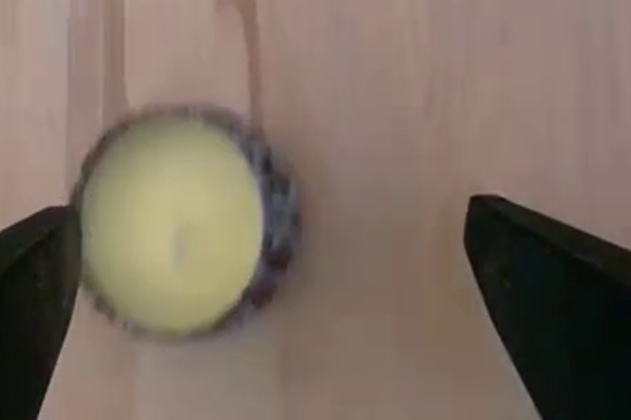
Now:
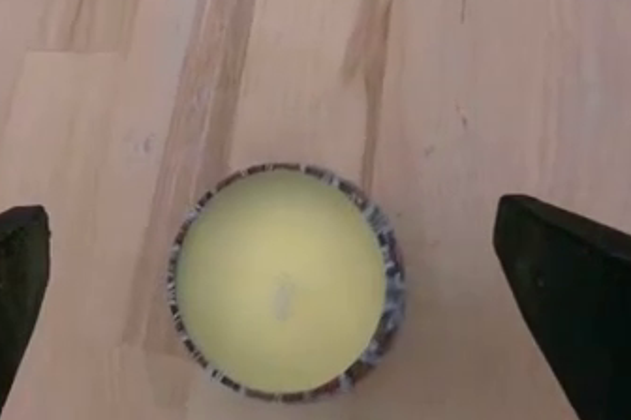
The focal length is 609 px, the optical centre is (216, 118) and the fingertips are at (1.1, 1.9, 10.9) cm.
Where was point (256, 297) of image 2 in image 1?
[157, 246]
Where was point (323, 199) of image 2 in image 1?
[195, 142]
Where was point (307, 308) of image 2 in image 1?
[196, 244]
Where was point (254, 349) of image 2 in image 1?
[157, 294]
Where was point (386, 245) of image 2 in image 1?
[262, 170]
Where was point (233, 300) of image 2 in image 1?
[135, 253]
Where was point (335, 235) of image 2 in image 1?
[211, 171]
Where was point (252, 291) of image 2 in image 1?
[152, 241]
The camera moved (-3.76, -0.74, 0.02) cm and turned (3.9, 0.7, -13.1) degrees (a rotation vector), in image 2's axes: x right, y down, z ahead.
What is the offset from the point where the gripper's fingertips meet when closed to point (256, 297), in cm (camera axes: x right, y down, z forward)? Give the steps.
Same point in image 1: (157, 246)
Lens distortion: small
Corrected for the turn = (157, 246) rotated by (-3.9, -0.7, 13.1) degrees = (116, 272)
Parallax in x = 116 − 256 = -140 px
Pixels from centre = 116 − 216 = -100 px
Depth = (focal length × move right − pixels from centre × move ahead) ÷ parallax = (609 × (-3.76) − (-100) × 0.02) ÷ (-140) = (-2289.84 − (-2)) ÷ (-140) = -2287.84 ÷ (-140) = 16.3 cm
Right of the camera = (x − centre x) × depth ÷ focal length = (256 − 216) × 16.3 ÷ 609 = 1.1 cm
Down from the camera = (y − centre y) × depth ÷ focal length = (297 − 118) × 16.3 ÷ 609 = 4.8 cm
From the fingertips = (right, down, depth) − fingertips = (1.1, 4.8, 16.3) − (1.1, 1.9, 10.9) = (0.0, 2.9, 5.4) cm
Between the fingers? no
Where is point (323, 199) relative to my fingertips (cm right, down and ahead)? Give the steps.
Same point in image 1: (195, 142)
Lens distortion: small
Corrected for the turn = (195, 142) rotated by (-3.9, -0.7, 13.1) degrees = (178, 177)
Parallax in x = 178 − 323 = -145 px
Pixels from centre = 178 − 216 = -38 px
Depth = (focal length × move right − pixels from centre × move ahead) ÷ parallax = (609 × (-3.76) − (-38) × 0.02) ÷ (-145) = (-2289.84 − (-0.76)) ÷ (-145) = -2289.08 ÷ (-145) = 15.8 cm
Right of the camera = (x − centre x) × depth ÷ focal length = (323 − 216) × 15.8 ÷ 609 = 2.8 cm
Down from the camera = (y − centre y) × depth ÷ focal length = (199 − 118) × 15.8 ÷ 609 = 2.1 cm
From the fingertips = (right, down, depth) − fingertips = (2.8, 2.1, 15.8) − (1.1, 1.9, 10.9) = (1.7, 0.2, 4.9) cm
Between the fingers? no
